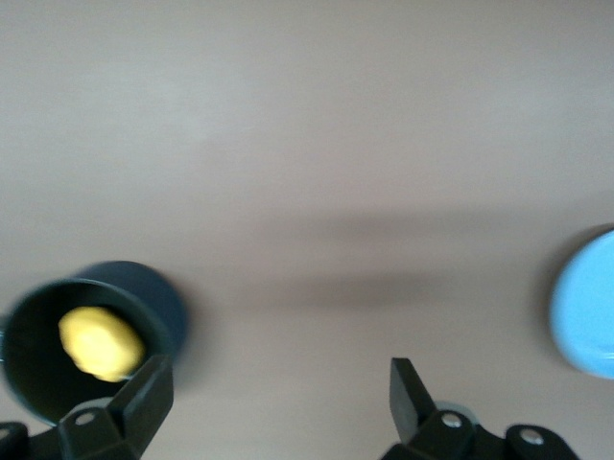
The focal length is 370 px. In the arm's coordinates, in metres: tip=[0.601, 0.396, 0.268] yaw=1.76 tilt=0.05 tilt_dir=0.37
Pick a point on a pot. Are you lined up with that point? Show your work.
Pot: pixel (163, 298)
Going straight down, the gripper lands at: (295, 245)
Gap right in the picture ≈ -0.142 m
Gap up in the picture ≈ -0.049 m
Picture right, in the arm's axes = (cos(yaw), sin(yaw)) = (cos(1.76), sin(1.76)) = (-0.188, 0.982)
Picture up, in the arm's axes = (-sin(yaw), cos(yaw)) = (-0.982, -0.188)
Move = gap right × picture right + gap up × picture up = -0.142 × (-0.188, 0.982) + (-0.049) × (-0.982, -0.188) = (0.075, -0.130) m
Goal = tip + move = (0.601, 0.396) + (0.075, -0.130) = (0.676, 0.266) m
Length of the move = √(0.075² + (-0.130)²) = 0.150 m
Lined up (within 0.02 m)? 0.150 ≥ 0.02, so no
